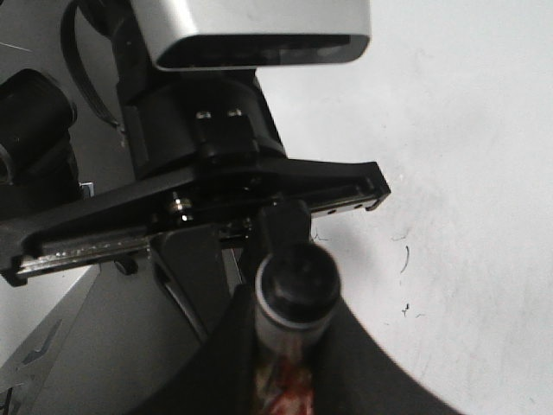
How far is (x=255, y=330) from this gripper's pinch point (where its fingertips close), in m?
0.026

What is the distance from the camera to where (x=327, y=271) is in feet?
0.246

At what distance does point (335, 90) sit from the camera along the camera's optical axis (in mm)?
386

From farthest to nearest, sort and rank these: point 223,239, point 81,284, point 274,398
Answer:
point 81,284, point 223,239, point 274,398

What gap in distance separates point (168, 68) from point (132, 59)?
1.86 inches

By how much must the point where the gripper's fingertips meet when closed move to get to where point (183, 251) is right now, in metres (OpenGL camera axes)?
(-0.035, 0.013, -0.035)

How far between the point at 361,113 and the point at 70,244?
263mm

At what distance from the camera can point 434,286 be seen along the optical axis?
0.870 ft

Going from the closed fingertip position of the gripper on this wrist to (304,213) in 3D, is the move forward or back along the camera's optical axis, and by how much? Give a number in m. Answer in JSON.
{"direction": "forward", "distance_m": 0.049}

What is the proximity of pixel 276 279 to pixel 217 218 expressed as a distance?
0.317 feet

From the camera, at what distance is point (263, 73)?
0.463 metres

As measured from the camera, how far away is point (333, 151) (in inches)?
14.09

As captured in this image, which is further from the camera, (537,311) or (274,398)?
(537,311)

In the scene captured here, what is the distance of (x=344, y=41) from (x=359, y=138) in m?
0.211

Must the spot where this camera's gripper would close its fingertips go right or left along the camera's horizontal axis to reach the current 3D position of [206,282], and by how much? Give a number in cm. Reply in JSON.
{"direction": "left", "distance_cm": 2.7}

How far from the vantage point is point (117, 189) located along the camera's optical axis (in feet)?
0.498

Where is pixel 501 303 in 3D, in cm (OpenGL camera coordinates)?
(12.4, -5.9, -24.0)

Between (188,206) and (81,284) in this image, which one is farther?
(81,284)

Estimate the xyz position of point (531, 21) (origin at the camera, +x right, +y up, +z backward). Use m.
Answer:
(0.171, 0.120, -0.289)

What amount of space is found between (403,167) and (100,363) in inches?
41.95

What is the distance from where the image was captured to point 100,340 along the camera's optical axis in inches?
45.07

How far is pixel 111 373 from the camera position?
109.1 cm

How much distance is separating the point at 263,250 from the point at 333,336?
0.074 metres

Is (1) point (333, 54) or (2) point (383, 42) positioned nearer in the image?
(1) point (333, 54)

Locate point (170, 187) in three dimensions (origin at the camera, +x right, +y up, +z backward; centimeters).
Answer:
(-3.9, 0.4, -15.2)

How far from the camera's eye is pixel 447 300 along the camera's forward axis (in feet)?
0.845

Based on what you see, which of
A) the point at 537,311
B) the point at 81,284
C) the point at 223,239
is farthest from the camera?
the point at 81,284
